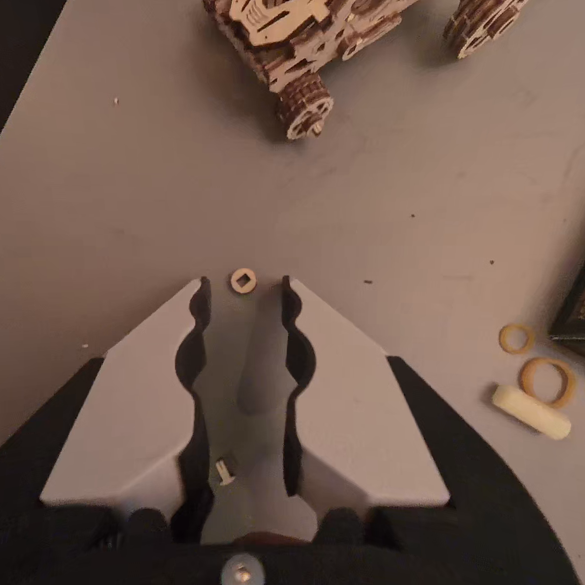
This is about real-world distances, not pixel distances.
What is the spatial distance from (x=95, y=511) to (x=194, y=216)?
12.3 centimetres

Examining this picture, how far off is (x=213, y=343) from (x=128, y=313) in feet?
0.12

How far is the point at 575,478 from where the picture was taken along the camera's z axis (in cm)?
15.9

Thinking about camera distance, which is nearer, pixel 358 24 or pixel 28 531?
pixel 28 531

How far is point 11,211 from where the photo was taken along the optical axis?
0.15 metres

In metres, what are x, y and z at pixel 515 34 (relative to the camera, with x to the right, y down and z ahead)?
(0.093, -0.108, 0.181)

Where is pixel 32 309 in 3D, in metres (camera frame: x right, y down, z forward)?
(-0.109, 0.008, 0.145)

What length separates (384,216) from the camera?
16.6cm

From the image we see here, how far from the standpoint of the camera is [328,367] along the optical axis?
91 mm

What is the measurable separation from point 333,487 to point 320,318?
5.0 centimetres

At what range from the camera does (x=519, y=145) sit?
175 mm

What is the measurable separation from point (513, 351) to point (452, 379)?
0.088 ft

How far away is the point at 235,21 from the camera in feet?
0.44

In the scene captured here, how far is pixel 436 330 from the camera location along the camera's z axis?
16.2cm

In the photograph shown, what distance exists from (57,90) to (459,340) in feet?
0.66

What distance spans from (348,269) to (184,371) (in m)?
0.09

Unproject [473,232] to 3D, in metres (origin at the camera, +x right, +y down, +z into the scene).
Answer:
(0.073, -0.023, 0.169)

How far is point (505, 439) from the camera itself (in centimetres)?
15.9

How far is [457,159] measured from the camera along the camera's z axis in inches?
6.77
